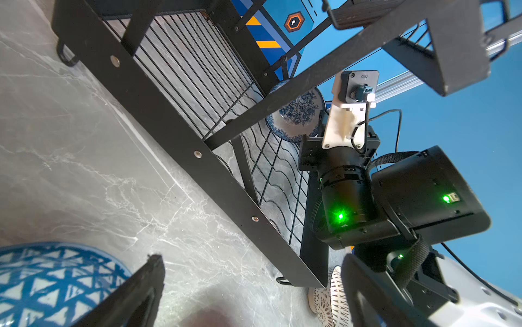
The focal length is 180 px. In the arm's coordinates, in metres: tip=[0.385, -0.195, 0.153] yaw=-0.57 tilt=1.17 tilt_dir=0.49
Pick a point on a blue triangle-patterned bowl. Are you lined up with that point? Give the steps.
Blue triangle-patterned bowl: at (42, 280)
Where the gripper would land if lowered straight down: (142, 264)
Gap right in the picture ≈ -0.065 m
Gap up in the picture ≈ -0.007 m
Picture right, in the arm's axes = (cos(yaw), sin(yaw)) = (cos(-0.57), sin(-0.57)) = (0.842, -0.540)
Picture up, in the arm's axes = (-sin(yaw), cos(yaw)) = (0.540, 0.842)
Move = gap right * picture right + gap up * picture up = -0.065 * (0.842, -0.540) + (-0.007) * (0.540, 0.842) = (-0.059, 0.029) m
Target = tip + move = (0.385, -0.195) + (-0.059, 0.029) = (0.326, -0.166) m
Distance to move = sqrt((-0.059)^2 + 0.029^2) = 0.066 m
Lined up (within 0.02 m)? 0.066 >= 0.02, so no
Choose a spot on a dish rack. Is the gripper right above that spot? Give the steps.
Dish rack: at (197, 154)
Where the gripper would land if lowered straight down: (142, 264)
Gap right in the picture ≈ 0.005 m
Gap up in the picture ≈ 0.091 m
Picture right, in the arm's axes = (cos(yaw), sin(yaw)) = (cos(-0.57), sin(-0.57)) = (0.842, -0.540)
Picture up, in the arm's axes = (-sin(yaw), cos(yaw)) = (0.540, 0.842)
Move = gap right * picture right + gap up * picture up = 0.005 * (0.842, -0.540) + 0.091 * (0.540, 0.842) = (0.053, 0.074) m
Target = tip + move = (0.385, -0.195) + (0.053, 0.074) = (0.438, -0.121) m
Distance to move = sqrt(0.053^2 + 0.074^2) = 0.091 m
Lined up (within 0.02 m)? 0.091 >= 0.02, so no
